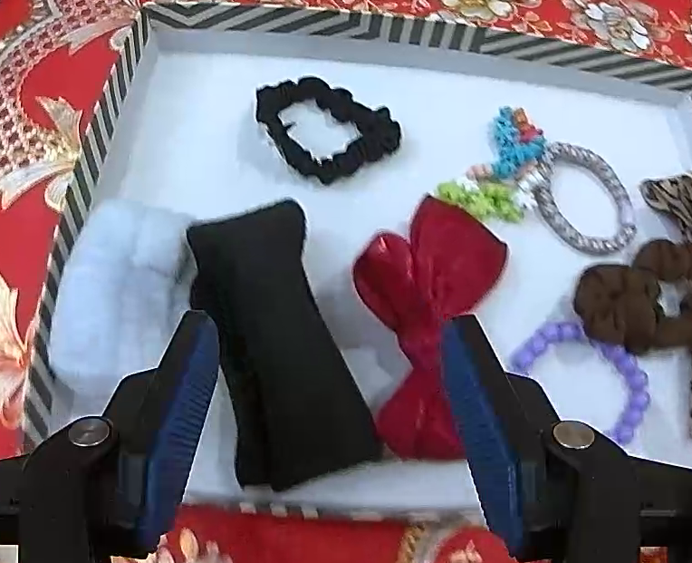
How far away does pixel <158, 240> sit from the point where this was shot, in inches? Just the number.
8.1
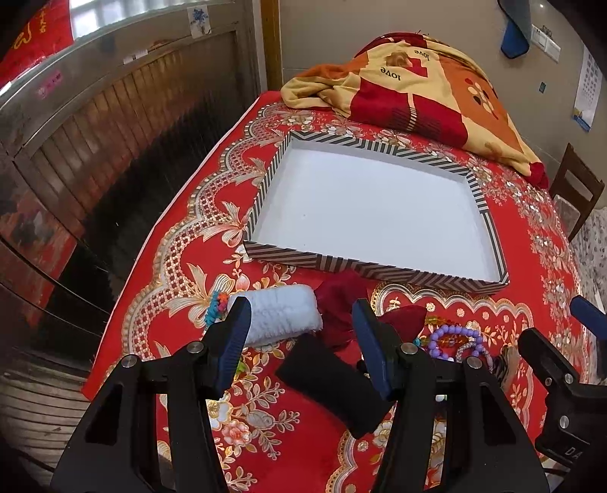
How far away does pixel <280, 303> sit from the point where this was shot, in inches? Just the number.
7.8
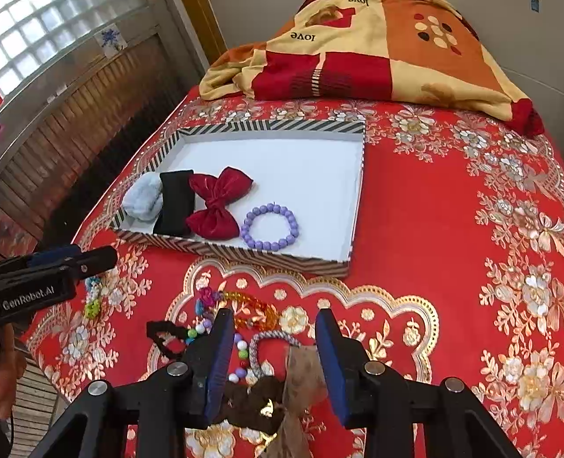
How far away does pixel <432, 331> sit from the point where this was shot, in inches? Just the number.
8.5
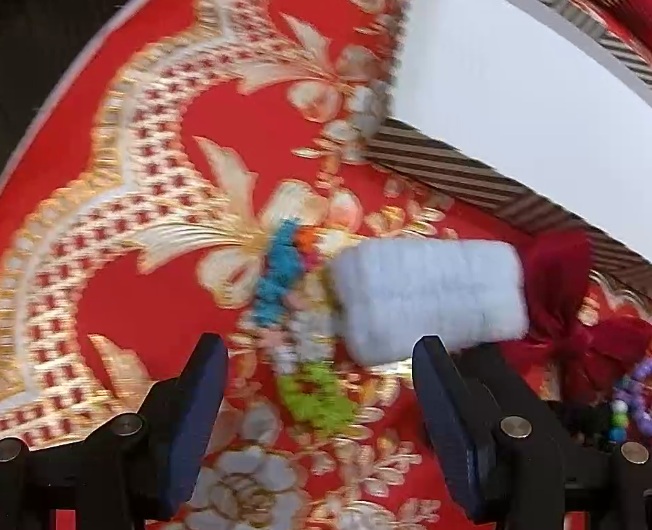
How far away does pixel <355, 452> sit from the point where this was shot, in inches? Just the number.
6.9
